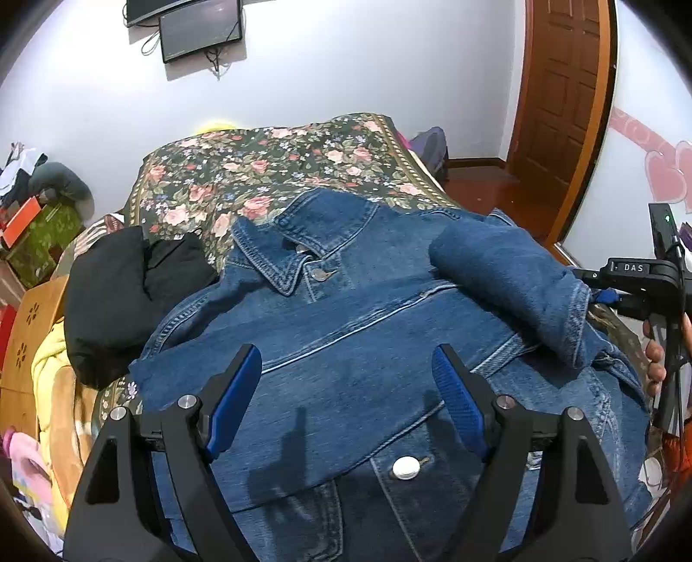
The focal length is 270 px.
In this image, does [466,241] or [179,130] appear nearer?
[466,241]

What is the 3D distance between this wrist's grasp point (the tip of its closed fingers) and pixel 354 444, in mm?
75

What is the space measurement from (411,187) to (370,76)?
1088 millimetres

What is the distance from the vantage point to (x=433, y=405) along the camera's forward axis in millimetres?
152

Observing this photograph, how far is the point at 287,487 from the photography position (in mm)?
132

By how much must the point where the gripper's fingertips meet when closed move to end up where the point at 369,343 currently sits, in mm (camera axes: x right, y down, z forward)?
(18, 15, 69)

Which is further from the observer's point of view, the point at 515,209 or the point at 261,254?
the point at 515,209

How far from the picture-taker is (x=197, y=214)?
1.446 ft

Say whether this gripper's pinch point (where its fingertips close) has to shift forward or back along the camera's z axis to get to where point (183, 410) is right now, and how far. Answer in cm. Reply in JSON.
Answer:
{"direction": "back", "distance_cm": 6.7}

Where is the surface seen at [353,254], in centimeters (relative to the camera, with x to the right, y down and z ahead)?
(0.7, -2.6, 28.2)

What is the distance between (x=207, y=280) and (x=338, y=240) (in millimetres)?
171

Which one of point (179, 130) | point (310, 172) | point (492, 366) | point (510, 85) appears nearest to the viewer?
point (492, 366)

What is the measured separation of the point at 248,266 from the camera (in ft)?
0.879

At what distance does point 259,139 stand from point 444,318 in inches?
25.74

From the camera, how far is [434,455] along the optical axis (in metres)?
0.131

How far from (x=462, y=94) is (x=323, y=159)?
4.873 ft

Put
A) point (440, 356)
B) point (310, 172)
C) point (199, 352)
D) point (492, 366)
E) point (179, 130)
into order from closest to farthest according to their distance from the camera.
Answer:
point (440, 356)
point (492, 366)
point (199, 352)
point (310, 172)
point (179, 130)

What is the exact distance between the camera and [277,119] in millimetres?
1188

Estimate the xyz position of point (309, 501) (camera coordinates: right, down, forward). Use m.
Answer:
(-0.024, 0.148, 0.129)

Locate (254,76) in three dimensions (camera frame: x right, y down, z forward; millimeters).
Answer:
(-454, -1003, 972)

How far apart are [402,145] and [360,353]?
671mm

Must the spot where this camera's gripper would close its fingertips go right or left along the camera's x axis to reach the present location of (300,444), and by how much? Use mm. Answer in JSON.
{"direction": "left", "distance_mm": 31}

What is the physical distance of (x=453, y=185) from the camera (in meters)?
1.569

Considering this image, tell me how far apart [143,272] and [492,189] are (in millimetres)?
1921

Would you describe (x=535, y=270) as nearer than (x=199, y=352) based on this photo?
Yes

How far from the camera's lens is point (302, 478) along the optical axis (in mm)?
137

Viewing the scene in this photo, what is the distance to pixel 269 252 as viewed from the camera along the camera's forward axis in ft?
0.894
